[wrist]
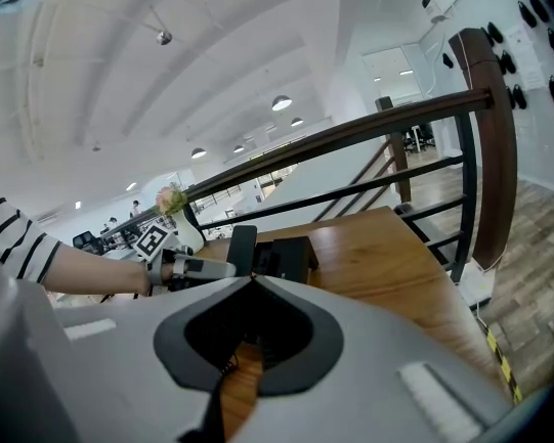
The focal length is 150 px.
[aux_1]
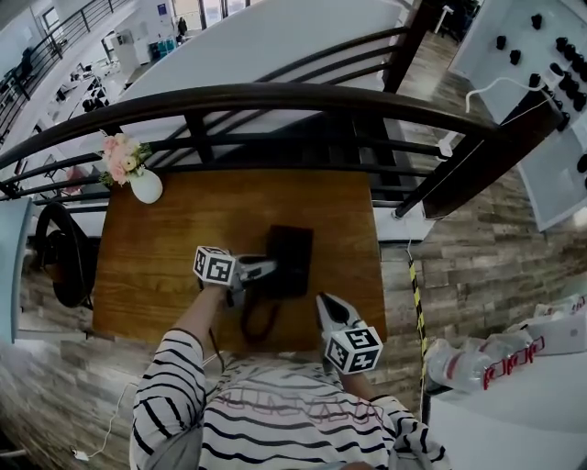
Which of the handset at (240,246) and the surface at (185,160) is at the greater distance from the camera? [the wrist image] surface at (185,160)
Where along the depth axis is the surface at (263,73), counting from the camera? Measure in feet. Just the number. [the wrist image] 10.8
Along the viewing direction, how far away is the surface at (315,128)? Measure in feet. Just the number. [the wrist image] 18.6
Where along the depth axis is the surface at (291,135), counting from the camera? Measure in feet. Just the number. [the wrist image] 19.6
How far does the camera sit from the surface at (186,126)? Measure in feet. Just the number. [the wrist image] 14.7
